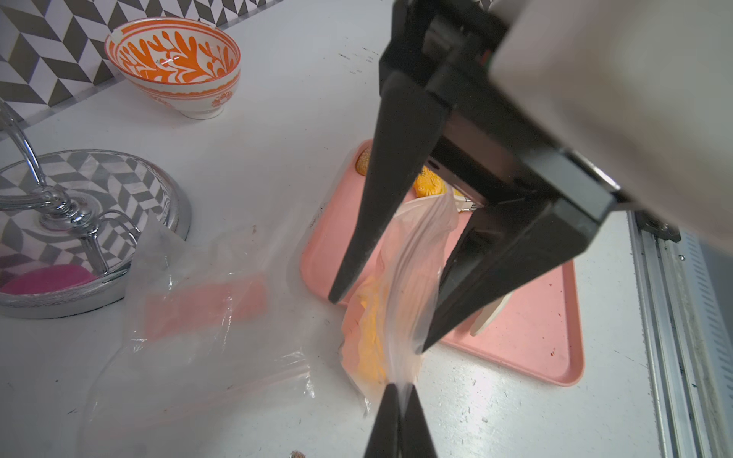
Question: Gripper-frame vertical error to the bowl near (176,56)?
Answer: up: 13.6 cm

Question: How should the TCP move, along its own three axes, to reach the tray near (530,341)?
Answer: right: 15.4 cm, down: 12.1 cm, forward: 13.6 cm

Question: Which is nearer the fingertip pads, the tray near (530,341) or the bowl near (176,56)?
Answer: the tray

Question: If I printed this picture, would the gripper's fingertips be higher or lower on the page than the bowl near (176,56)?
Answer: lower

